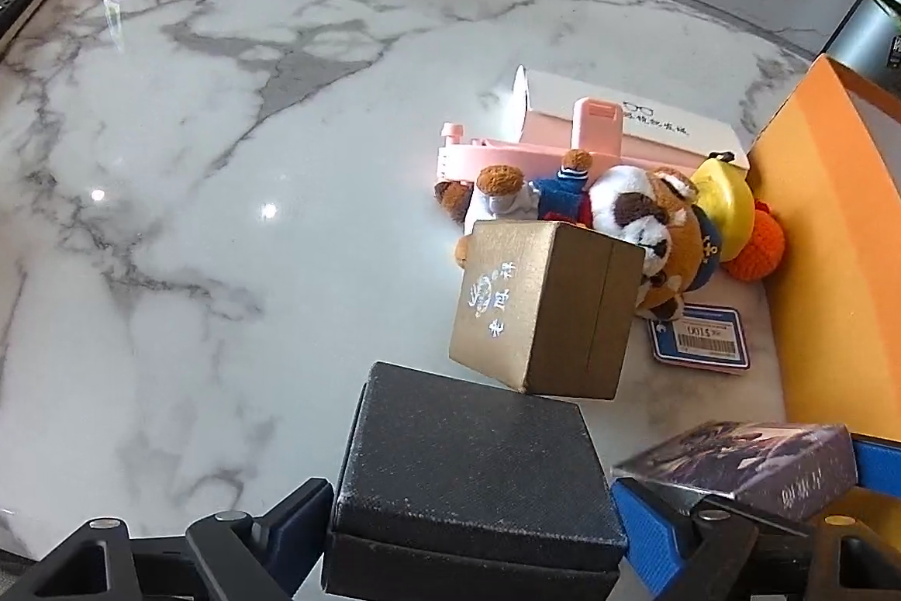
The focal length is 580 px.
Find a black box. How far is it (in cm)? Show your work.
Location: (471, 498)
Endpoints: (341, 474), (624, 535)
Span in the image = sqrt((624 - 341)^2 + (535 - 474)^2) = 289 px
Real span ≈ 6.1 cm
Distance = focal length * real span / span in the image = 580 * 6.1 / 289 = 12.2 cm
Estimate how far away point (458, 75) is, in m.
0.357
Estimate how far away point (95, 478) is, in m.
0.194
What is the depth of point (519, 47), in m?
0.392
